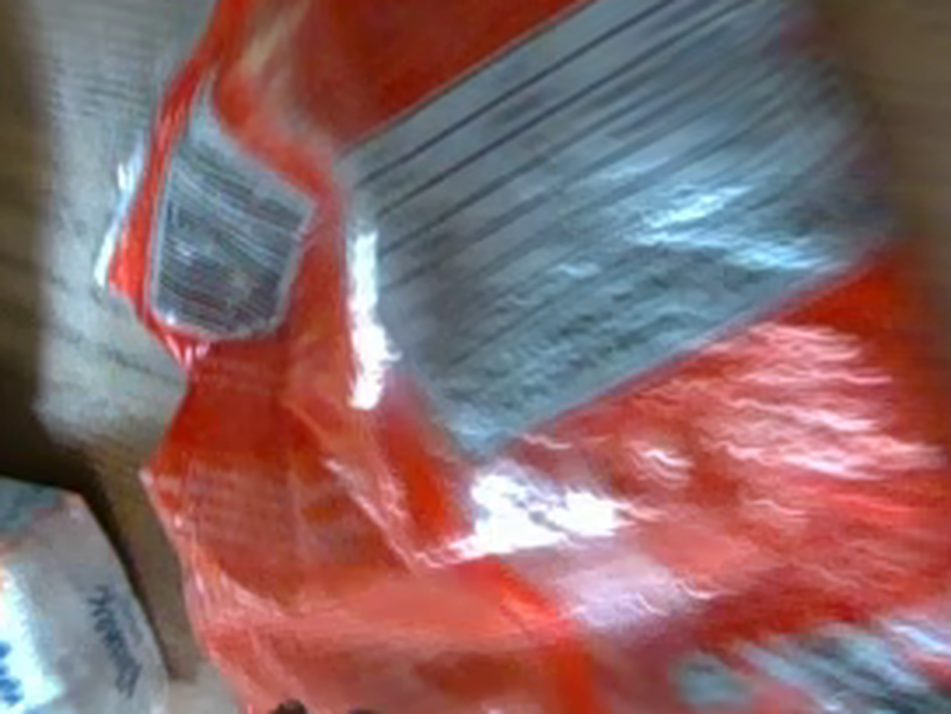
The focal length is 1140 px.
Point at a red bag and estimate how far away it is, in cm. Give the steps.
Location: (561, 477)
Opposite edges: (188, 566), (900, 248)
Apparent size = sqrt((900 - 188)**2 + (566 - 248)**2) = 780 px
Physical size ~ 8.1 cm
Distance = focal length * physical size / apparent size = 1140 * 8.1 / 780 = 11.8 cm
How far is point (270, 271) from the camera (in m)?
0.119
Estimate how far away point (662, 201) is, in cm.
9.9
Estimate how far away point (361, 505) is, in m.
0.118
